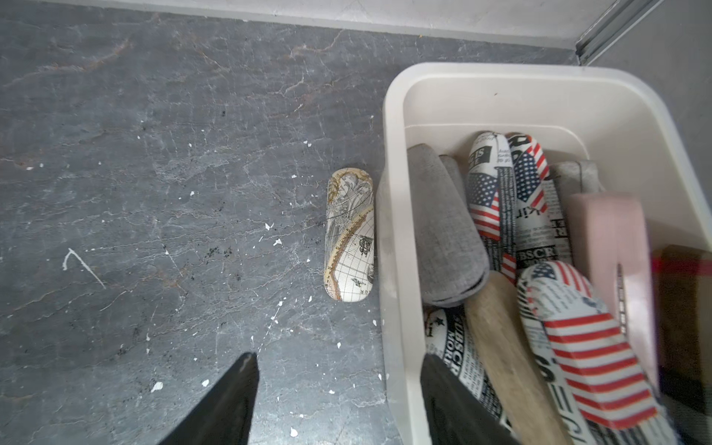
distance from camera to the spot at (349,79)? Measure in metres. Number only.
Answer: 0.399
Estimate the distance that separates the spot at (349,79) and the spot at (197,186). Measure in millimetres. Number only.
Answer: 275
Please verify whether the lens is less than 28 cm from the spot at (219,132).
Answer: Nope
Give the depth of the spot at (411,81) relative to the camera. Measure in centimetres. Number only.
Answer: 19.1
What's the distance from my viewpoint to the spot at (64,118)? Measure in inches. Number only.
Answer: 13.8
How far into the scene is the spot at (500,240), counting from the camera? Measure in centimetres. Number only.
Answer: 21.8
